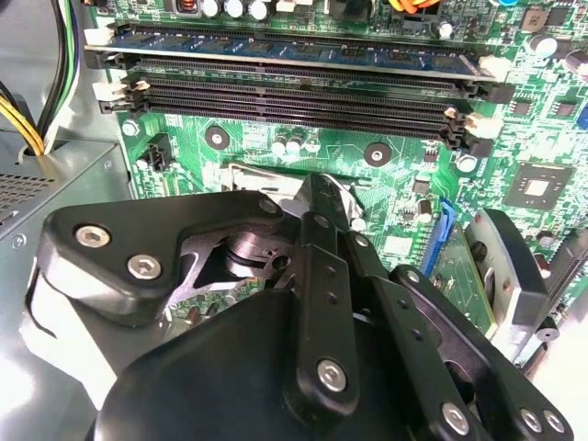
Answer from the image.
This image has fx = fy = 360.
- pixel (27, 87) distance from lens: 0.187 m
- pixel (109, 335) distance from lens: 0.068 m
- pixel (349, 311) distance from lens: 0.080 m
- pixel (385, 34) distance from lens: 0.137 m
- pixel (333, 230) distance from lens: 0.117 m
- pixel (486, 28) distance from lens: 0.131 m
